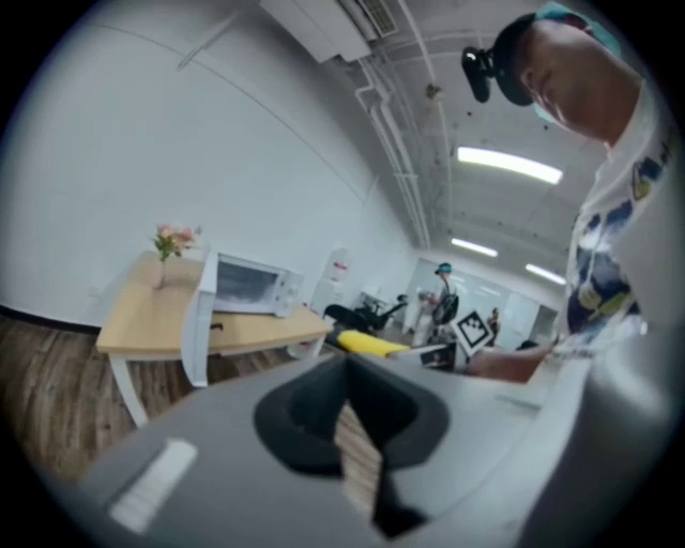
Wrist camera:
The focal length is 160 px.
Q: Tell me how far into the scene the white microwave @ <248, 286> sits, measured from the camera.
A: The depth of the white microwave @ <248, 286> is 0.7 m.
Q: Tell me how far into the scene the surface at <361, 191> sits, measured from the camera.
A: The depth of the surface at <361, 191> is 2.4 m.
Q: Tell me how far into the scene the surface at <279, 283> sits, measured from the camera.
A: The depth of the surface at <279, 283> is 0.7 m.
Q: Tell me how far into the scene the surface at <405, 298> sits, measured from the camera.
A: The depth of the surface at <405, 298> is 2.8 m.
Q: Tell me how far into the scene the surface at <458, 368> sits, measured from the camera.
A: The depth of the surface at <458, 368> is 0.2 m.
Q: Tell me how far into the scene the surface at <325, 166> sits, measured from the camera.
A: The depth of the surface at <325, 166> is 1.7 m.
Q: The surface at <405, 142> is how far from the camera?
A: Looking through the camera, the surface at <405, 142> is about 2.1 m away.
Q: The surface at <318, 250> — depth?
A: From where the picture was taken, the surface at <318, 250> is about 2.1 m away.
